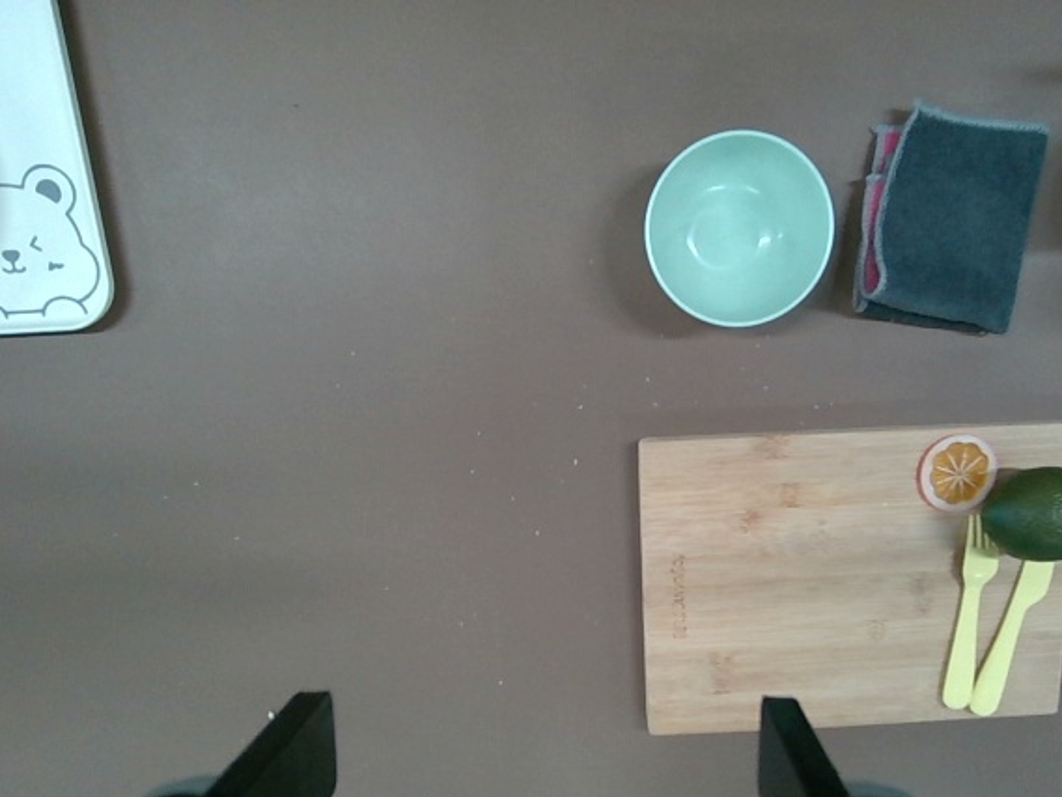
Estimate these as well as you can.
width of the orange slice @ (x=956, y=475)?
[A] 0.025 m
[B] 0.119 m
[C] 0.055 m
[C]
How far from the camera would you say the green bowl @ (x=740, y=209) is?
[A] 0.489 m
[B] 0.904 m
[A]
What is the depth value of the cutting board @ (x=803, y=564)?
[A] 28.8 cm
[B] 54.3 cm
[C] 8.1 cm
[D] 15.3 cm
[B]
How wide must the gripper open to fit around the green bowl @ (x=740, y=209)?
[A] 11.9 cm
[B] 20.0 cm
[A]
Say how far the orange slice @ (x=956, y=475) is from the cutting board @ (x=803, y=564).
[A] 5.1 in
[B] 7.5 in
[A]
